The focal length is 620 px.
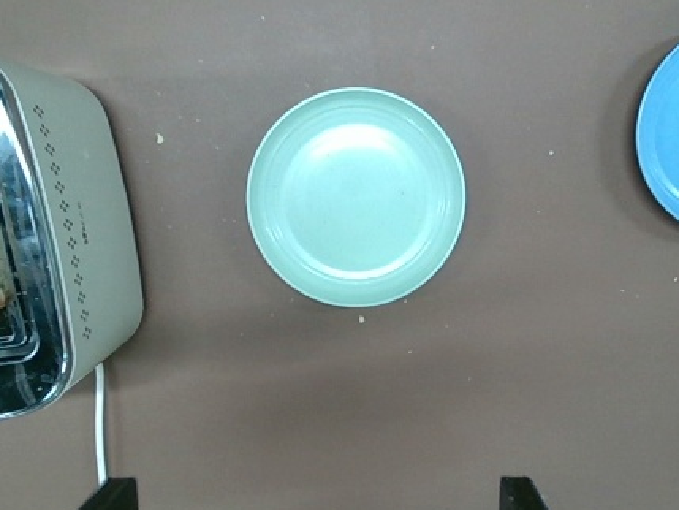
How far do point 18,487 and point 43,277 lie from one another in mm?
330

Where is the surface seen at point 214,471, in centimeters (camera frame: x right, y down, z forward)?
(-12.6, 21.8, 62.0)

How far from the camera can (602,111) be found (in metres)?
0.566

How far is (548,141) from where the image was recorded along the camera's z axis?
571 mm

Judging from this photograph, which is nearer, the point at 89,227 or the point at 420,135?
the point at 89,227

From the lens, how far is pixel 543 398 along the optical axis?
0.609 m

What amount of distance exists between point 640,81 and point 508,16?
0.453 ft

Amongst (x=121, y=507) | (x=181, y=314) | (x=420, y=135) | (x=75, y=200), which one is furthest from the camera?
(x=181, y=314)

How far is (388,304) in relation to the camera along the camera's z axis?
0.595 meters

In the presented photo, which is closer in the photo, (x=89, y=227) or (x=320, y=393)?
(x=89, y=227)

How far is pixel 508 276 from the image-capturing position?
590mm

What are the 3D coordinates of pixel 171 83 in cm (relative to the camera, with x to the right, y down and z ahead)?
(-15.2, -15.6, 56.3)

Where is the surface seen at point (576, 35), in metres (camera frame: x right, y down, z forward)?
(0.219, -0.202, 0.556)

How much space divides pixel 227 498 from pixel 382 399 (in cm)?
18.8

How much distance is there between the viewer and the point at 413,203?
0.572 m

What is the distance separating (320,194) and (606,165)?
0.273 m

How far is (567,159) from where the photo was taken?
0.573 metres

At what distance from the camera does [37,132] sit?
415 millimetres

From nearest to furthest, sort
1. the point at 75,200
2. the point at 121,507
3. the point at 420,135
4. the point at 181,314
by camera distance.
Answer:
the point at 121,507 < the point at 75,200 < the point at 420,135 < the point at 181,314

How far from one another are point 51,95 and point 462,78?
0.345 m

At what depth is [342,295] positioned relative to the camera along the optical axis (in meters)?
0.578

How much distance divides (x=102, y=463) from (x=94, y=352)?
20.2cm
